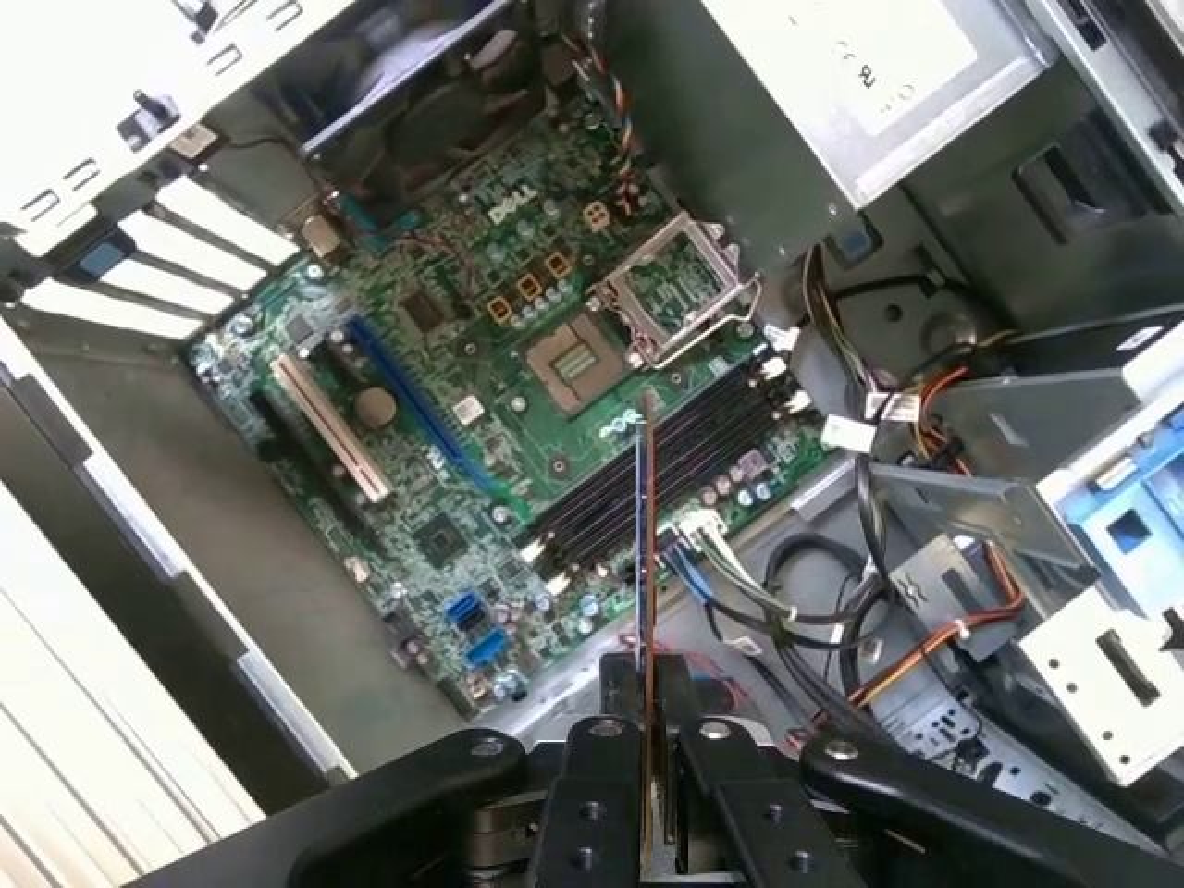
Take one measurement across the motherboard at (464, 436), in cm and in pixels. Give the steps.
True span ≈ 24.9 cm
Endpoints: (325, 543), (722, 240)
Apparent span = √((722 - 325)² + (543 - 240)²) = 499 px
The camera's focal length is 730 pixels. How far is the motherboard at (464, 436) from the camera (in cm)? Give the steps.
Depth = focal length × true span / apparent span = 730 × 24.9 / 499 = 36.4 cm
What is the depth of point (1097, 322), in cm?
28.9
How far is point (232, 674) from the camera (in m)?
0.222
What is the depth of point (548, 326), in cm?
37.1
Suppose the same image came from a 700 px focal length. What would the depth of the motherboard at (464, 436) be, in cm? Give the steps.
Depth = focal length × true span / apparent span = 700 × 24.9 / 499 = 34.9 cm
